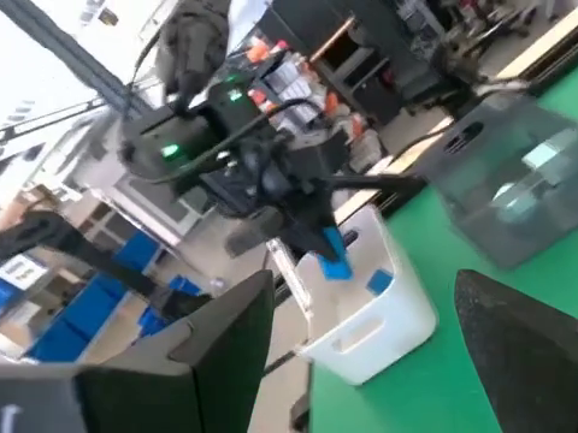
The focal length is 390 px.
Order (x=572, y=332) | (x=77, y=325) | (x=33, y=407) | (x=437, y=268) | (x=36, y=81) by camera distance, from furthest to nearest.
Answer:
(x=36, y=81) → (x=77, y=325) → (x=437, y=268) → (x=572, y=332) → (x=33, y=407)

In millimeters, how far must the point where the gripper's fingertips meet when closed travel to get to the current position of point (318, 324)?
374

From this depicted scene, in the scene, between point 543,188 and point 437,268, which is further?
point 437,268

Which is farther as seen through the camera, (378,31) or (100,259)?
(100,259)

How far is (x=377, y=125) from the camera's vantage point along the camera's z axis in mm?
3717

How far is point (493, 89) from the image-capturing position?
55.5 cm

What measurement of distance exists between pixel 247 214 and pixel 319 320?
0.561ft

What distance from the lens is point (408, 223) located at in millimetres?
569

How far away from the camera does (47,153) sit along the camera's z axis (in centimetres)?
370.5

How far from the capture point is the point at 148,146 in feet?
1.109

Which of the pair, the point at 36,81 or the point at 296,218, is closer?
the point at 296,218

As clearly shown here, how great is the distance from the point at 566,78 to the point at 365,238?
355mm

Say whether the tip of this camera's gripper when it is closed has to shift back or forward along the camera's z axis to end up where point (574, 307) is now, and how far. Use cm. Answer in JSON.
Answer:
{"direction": "forward", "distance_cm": 17.4}

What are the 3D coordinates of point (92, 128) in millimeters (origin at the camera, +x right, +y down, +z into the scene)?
(-1851, -837, 3855)

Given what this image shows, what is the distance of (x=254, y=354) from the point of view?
0.086 m

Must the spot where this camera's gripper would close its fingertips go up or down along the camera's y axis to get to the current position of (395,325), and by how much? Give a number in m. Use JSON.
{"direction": "down", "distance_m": 0.084}

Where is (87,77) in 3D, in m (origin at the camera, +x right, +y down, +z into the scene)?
(-0.261, -0.181, 0.531)

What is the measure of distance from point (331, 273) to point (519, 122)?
28.2 cm

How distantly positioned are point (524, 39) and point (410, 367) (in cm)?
321.3

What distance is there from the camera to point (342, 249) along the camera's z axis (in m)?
0.417

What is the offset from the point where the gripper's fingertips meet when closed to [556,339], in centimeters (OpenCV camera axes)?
(2.4, 0.2, -4.6)

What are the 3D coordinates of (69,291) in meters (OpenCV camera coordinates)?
(-1.581, 0.546, 2.952)

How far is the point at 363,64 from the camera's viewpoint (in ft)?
12.335

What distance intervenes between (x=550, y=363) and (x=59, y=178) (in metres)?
4.259

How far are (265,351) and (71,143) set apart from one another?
4.251 m

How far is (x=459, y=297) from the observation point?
100 millimetres

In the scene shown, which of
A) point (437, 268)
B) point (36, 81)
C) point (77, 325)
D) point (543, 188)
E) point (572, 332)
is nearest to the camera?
point (572, 332)
